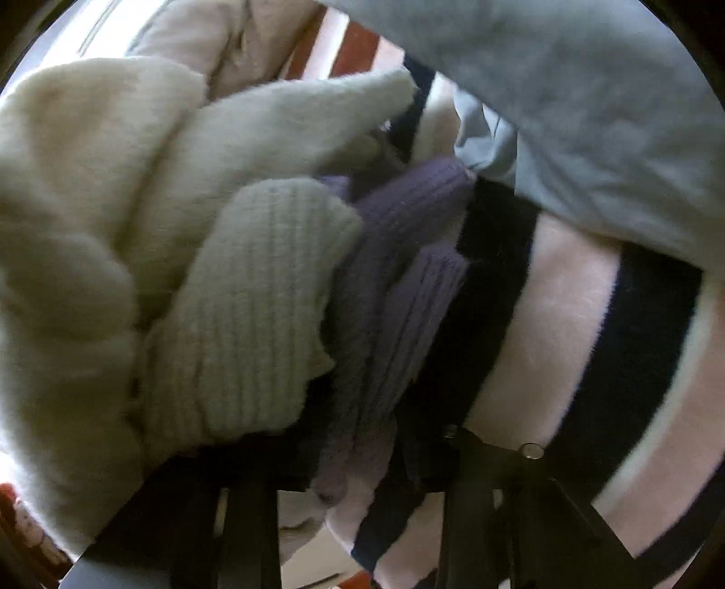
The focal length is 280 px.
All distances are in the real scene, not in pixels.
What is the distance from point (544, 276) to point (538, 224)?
1.7 centimetres

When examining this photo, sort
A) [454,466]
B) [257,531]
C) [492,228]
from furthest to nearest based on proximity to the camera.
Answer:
1. [492,228]
2. [454,466]
3. [257,531]

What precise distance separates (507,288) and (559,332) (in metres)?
0.023

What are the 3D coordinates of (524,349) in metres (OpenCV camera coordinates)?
(0.053, 0.013, 0.076)

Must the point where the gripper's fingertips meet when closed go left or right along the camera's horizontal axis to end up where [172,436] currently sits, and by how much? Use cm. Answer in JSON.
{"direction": "left", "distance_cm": 5.0}

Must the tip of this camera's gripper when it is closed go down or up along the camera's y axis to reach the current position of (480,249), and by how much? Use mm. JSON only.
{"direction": "up", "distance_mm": 57}

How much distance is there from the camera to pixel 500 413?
81 millimetres

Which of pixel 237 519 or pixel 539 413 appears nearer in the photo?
pixel 237 519

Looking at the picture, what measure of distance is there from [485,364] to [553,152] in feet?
0.249

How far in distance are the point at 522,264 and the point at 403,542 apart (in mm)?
153

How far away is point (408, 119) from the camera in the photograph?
0.118m

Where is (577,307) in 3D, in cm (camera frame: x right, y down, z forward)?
(6.5, 0.0, 6.3)

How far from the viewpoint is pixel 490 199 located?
0.281 ft

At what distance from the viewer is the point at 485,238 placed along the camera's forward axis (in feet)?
0.291

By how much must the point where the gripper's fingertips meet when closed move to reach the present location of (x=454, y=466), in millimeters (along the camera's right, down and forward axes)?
(27, 8, -64)

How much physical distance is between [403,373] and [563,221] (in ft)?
0.241

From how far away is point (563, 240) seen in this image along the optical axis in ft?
0.218

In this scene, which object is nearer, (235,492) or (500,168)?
(235,492)

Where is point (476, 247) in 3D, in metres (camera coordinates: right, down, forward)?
(0.043, -0.021, 0.091)

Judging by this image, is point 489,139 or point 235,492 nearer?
point 235,492

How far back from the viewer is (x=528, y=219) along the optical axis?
7.6 centimetres

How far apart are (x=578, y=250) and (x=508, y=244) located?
0.083 ft

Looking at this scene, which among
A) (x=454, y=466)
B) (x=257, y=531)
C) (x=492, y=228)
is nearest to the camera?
(x=257, y=531)

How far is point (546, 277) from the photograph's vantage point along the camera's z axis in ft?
0.234

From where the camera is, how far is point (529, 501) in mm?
46

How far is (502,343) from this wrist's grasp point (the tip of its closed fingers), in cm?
7.1

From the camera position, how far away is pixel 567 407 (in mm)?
62
